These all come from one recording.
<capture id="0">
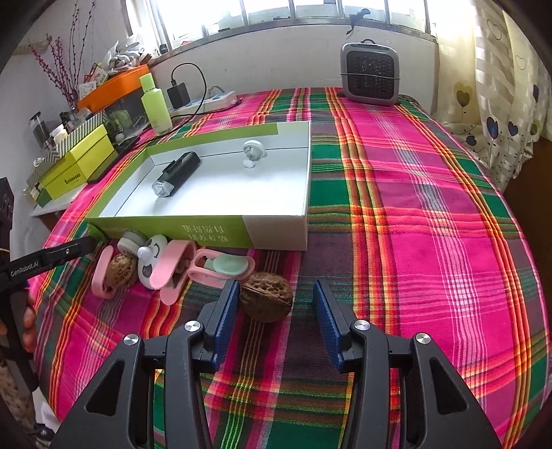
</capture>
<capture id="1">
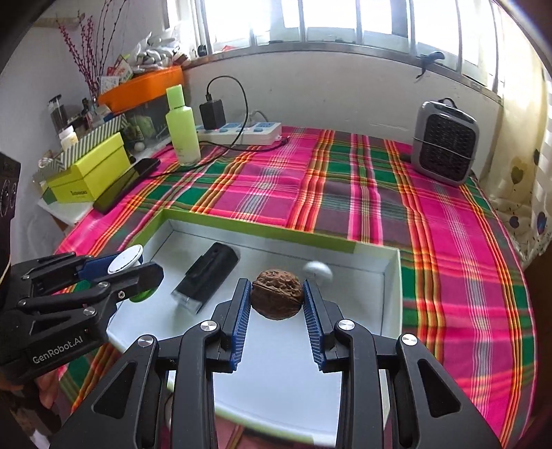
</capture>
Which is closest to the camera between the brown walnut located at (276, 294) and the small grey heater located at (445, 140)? From the camera's viewpoint, the closer of the brown walnut located at (276, 294) and the small grey heater located at (445, 140) is the brown walnut.
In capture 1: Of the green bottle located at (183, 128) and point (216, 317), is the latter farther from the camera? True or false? False
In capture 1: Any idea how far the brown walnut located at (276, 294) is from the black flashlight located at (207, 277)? The distance of the brown walnut located at (276, 294) from the black flashlight located at (207, 277) is about 8.0 cm.
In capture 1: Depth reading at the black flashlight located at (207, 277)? The z-distance from the camera to the black flashlight located at (207, 277) is 16.7 cm.
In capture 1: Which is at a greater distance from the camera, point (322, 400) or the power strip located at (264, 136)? Of point (322, 400) and the power strip located at (264, 136), the camera is farther from the power strip located at (264, 136).
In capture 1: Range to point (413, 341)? Point (413, 341) sits 6.2 cm from the camera.
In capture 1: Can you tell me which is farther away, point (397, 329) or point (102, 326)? In terms of distance to the camera, between point (397, 329) and point (102, 326) the larger belongs to point (397, 329).
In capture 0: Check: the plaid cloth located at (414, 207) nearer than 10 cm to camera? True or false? False
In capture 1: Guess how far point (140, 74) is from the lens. Seen from the camera, point (140, 74) lies at a depth of 34.6 cm.
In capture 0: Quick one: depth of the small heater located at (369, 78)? Along the camera's viewing axis, the small heater located at (369, 78) is 29.8 cm out.
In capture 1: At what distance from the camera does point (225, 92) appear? The distance between the camera and point (225, 92) comes out to 51.9 cm.
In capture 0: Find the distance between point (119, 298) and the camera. Point (119, 298) appears at a camera distance of 14.4 cm.
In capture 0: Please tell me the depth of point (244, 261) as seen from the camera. The estimated depth of point (244, 261) from the camera is 12.5 cm.
